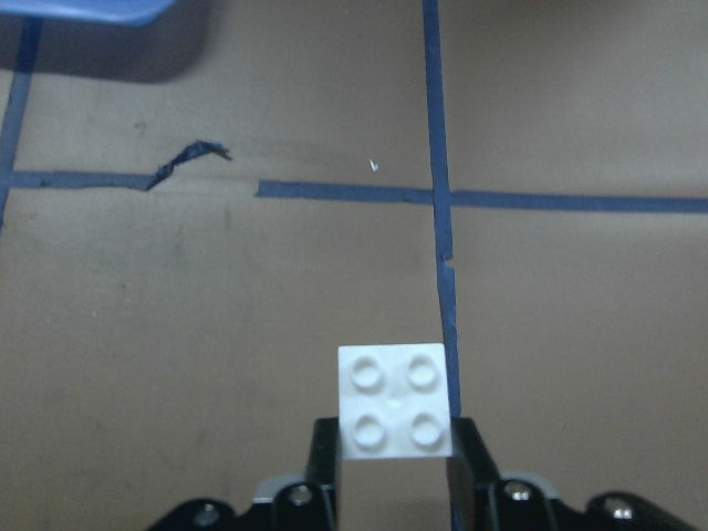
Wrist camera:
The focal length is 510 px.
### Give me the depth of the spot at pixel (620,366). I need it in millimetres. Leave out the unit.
281

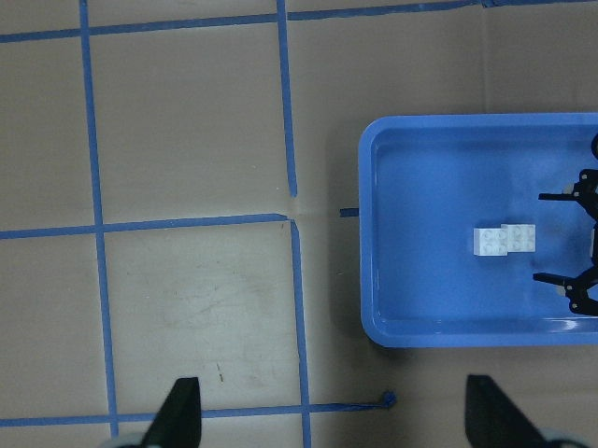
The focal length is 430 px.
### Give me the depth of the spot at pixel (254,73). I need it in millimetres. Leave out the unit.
524

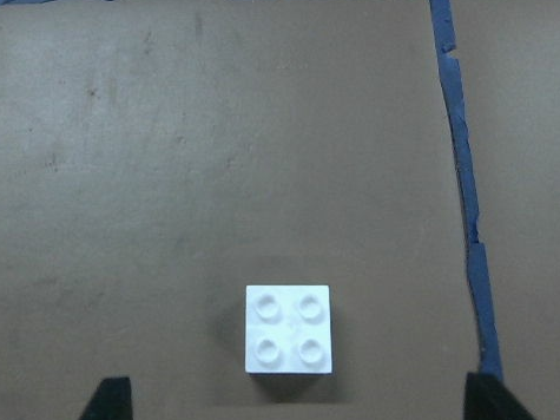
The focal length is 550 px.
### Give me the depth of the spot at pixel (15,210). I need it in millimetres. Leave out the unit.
238

